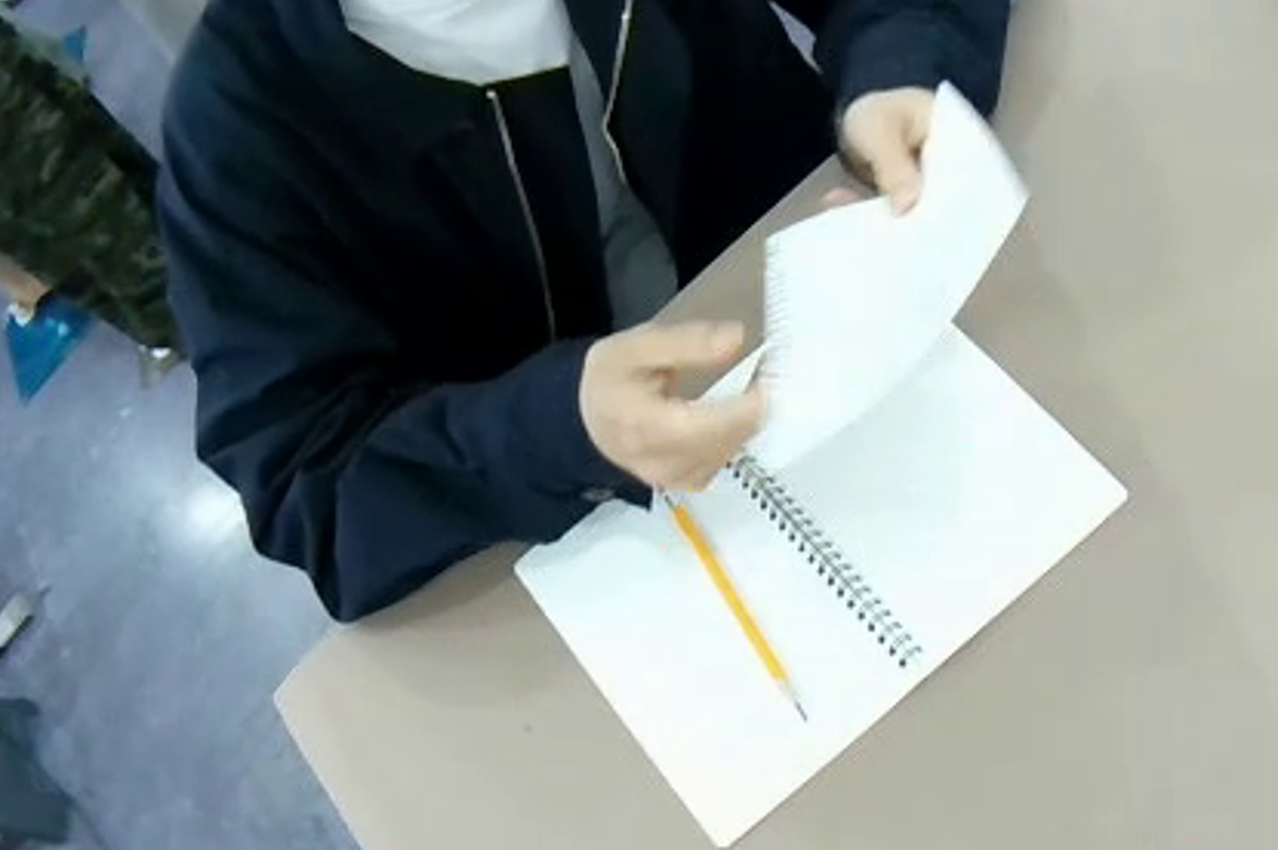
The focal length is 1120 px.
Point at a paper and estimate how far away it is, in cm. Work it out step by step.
Location: (950, 497)
Opposite edges: (617, 708), (1031, 398)
Size in pixels = sqrt((1031 - 617)^2 + (708 - 398)^2) = 517 px
Physical size: about 28.2 cm
Depth = focal length * physical size / size in pixels = 1120 * 28.2 / 517 = 61.1 cm
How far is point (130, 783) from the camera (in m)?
1.799
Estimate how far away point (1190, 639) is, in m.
0.528
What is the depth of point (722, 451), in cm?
51.2
